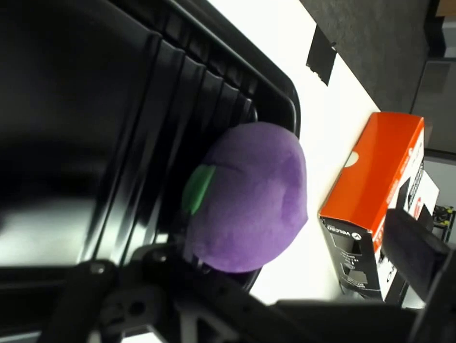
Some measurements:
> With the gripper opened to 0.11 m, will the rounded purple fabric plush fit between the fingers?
Yes
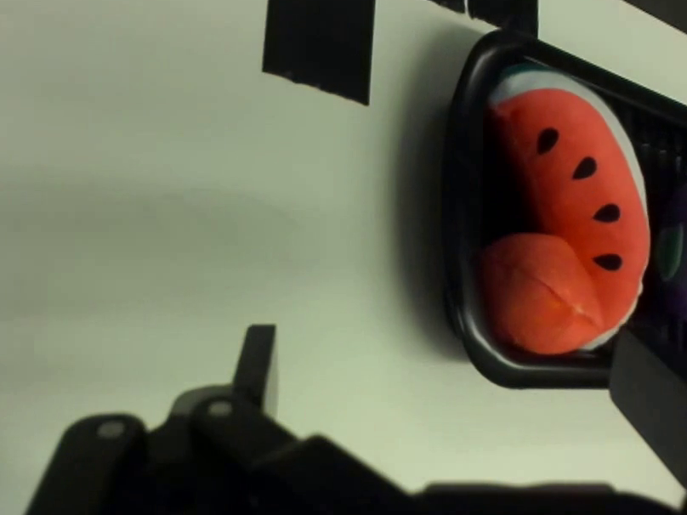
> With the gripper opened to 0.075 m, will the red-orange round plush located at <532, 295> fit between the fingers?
Yes
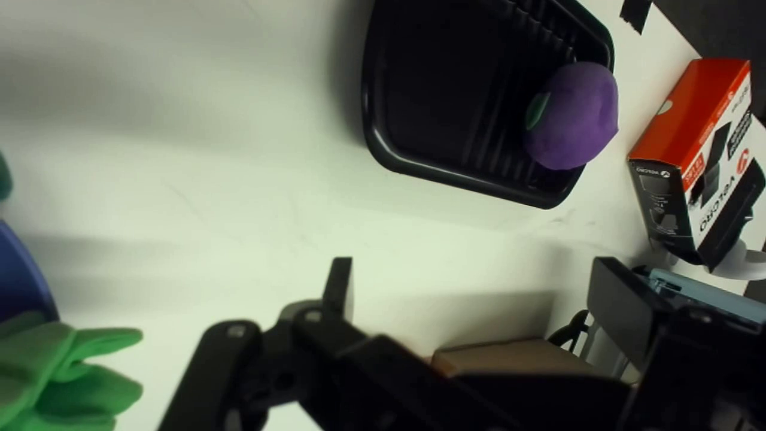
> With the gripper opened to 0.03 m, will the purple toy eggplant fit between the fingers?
No
